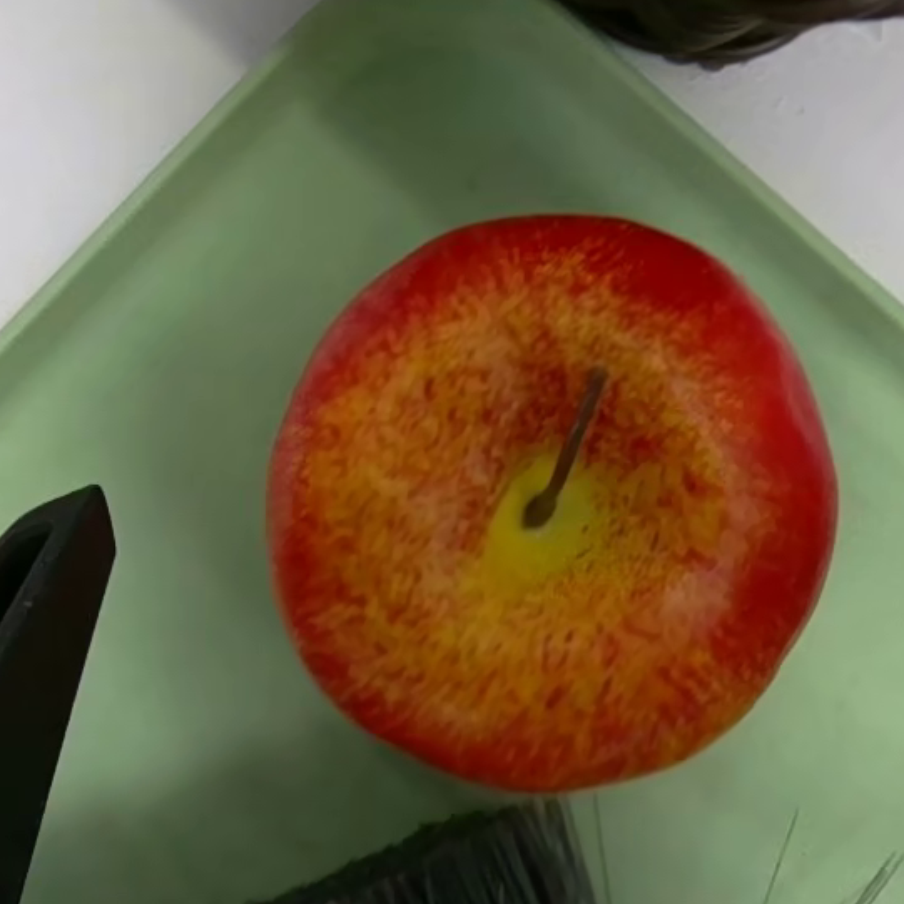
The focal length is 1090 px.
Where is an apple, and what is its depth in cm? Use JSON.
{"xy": [557, 473], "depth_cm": 13.2}
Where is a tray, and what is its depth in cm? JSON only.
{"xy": [438, 111], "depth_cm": 20.3}
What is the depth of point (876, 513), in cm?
19.9
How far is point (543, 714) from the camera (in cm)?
13.3
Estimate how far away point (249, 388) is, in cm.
20.0
